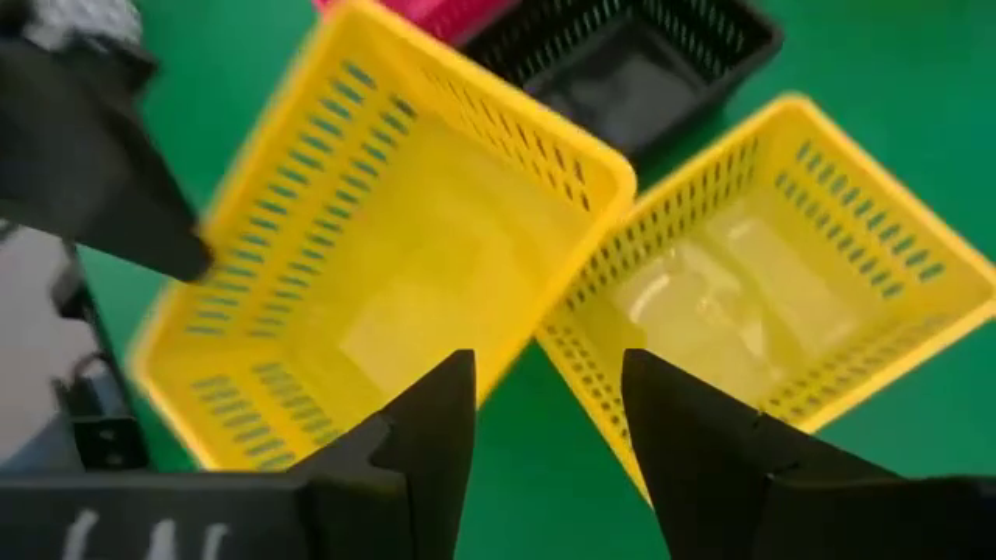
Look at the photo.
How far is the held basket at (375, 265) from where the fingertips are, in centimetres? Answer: 11.8 cm
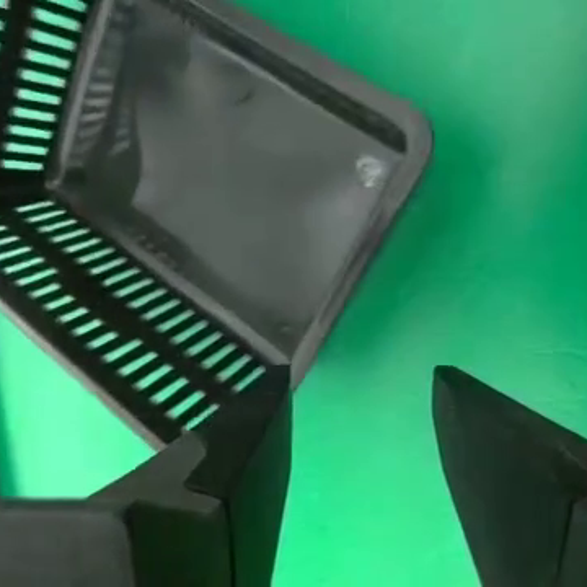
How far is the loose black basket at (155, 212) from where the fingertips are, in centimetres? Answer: 12.1 cm
